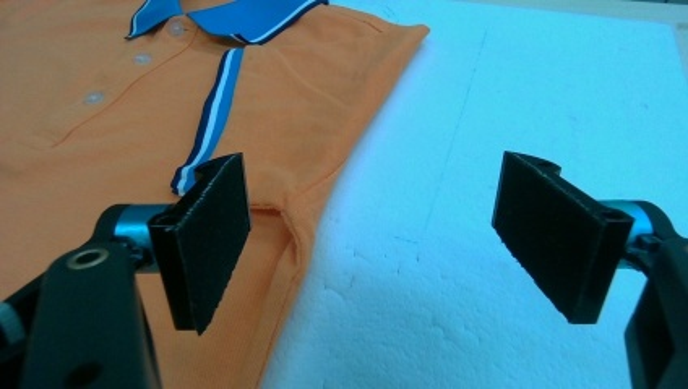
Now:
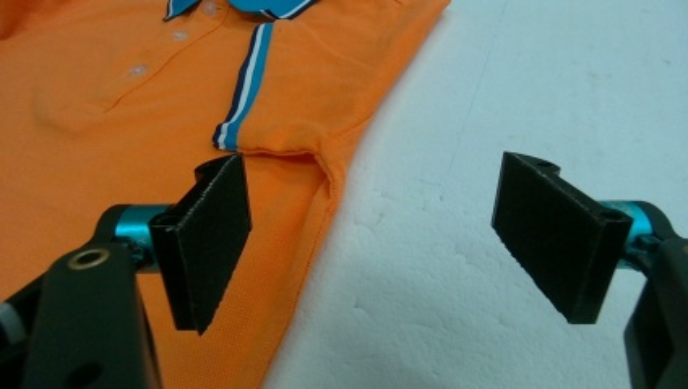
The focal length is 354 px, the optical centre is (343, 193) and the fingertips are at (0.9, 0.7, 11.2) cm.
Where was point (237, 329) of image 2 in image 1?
out of view
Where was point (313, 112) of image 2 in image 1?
[282, 156]
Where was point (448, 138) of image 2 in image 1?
[426, 187]
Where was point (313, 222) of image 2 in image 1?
[277, 296]
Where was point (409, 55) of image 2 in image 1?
[386, 92]
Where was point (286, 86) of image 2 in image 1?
[254, 124]
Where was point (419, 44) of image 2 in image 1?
[396, 79]
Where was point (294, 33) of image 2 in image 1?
[265, 61]
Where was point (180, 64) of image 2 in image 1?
[141, 91]
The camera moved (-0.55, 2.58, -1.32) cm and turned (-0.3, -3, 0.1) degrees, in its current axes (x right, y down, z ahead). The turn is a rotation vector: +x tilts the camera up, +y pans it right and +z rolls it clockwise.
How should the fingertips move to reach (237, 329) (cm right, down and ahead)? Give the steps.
Same point in image 1: out of view, so can't triangulate
Depth ≈ 13.8 cm
Right of the camera = (x - centre x) * depth / focal length = (237 - 343) * 13.8 / 354 = -4.1 cm
Down from the camera = (y - centre y) * depth / focal length = (329 - 193) * 13.8 / 354 = 5.3 cm
Offset = (right, down, depth) - fingertips = (-4.1, 5.3, 13.8) - (0.9, 0.7, 11.2) = (-5.0, 4.6, 2.6) cm
If I closed now, would that point be between the fingertips? no
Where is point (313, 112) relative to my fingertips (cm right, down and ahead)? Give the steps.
Same point in image 1: (282, 156)
Lens distortion: small
With the camera's turn undone = (282, 156) rotated by (0.3, 3, -0.1) degrees = (301, 155)
Parallax in y = 155 - 112 = 43 px
Pixels from centre = 155 - 193 = -38 px
Depth = (focal length * move down - pixels from centre * move ahead) / parallax = (354 * 2.58 - (-38) * (-1.32)) / 43 = (913.32 - 50.16) / 43 = 863.16 / 43 = 20.1 cm
Right of the camera = (x - centre x) * depth / focal length = (313 - 343) * 20.1 / 354 = -1.7 cm
Down from the camera = (y - centre y) * depth / focal length = (112 - 193) * 20.1 / 354 = -4.6 cm
Offset = (right, down, depth) - fingertips = (-1.7, -4.6, 20.1) - (0.9, 0.7, 11.2) = (-2.6, -5.3, 8.9) cm
If I closed now, would that point be between the fingertips? no
